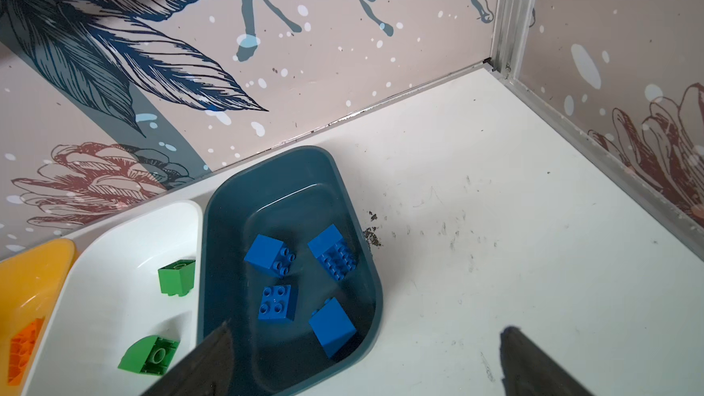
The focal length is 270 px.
How far must I translate sideways so my jaws align with the dark teal tub at 283,175? Answer in inches. Use a full sentence.
=> The horizontal offset in the image from the tool tip to the dark teal tub at 283,175 is 4.3 inches left.
Question for the scene: gripper goes 20 inches ahead in its facing direction — is the dark teal tub at 283,175 still beyond it?
=> No.
